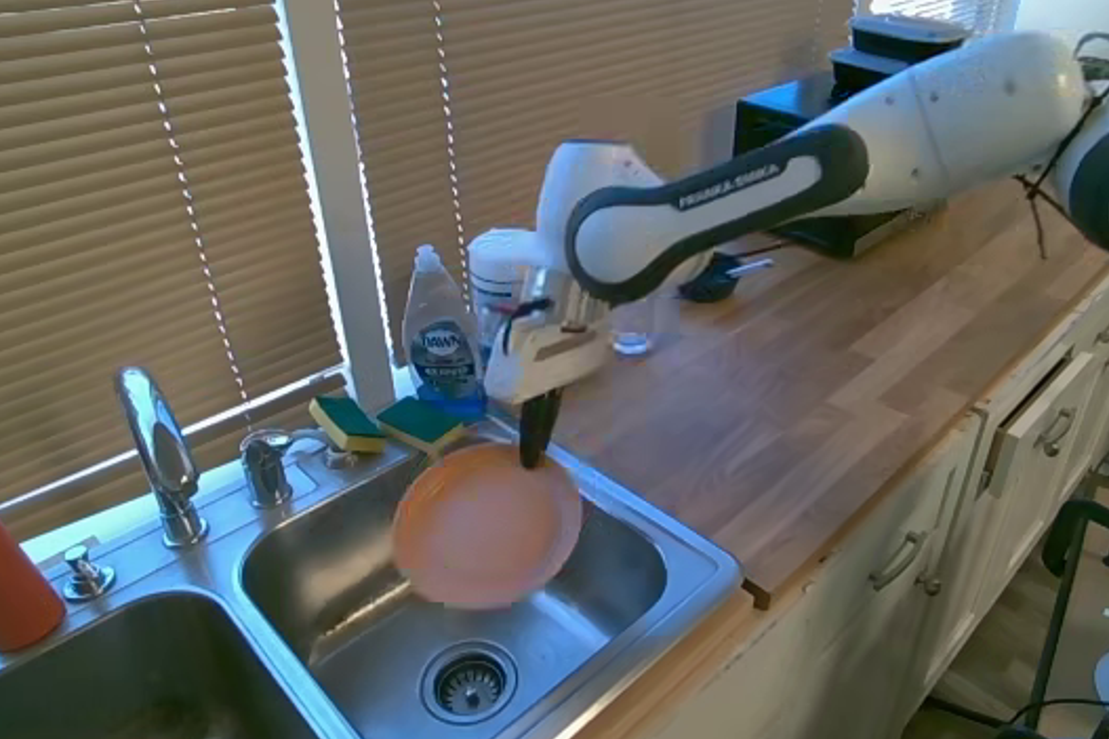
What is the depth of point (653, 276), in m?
0.716
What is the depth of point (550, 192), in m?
0.828
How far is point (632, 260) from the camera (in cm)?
71.1
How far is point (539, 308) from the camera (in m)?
0.833
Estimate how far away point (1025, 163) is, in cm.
68.5
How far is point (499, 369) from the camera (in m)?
0.815
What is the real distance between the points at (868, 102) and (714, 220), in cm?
15.5
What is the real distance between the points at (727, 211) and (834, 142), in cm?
9.8
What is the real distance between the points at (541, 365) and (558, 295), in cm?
7.1
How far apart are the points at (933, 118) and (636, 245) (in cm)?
25.1
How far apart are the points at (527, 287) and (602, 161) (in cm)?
14.9
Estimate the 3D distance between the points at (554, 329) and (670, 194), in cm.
20.7
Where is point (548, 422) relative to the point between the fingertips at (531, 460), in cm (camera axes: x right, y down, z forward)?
1.9, -4.3, -1.7
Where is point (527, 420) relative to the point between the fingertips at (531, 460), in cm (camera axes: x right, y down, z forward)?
-0.3, -4.7, -2.5
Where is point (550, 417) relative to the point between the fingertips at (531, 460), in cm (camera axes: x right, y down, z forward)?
2.1, -4.8, -1.7
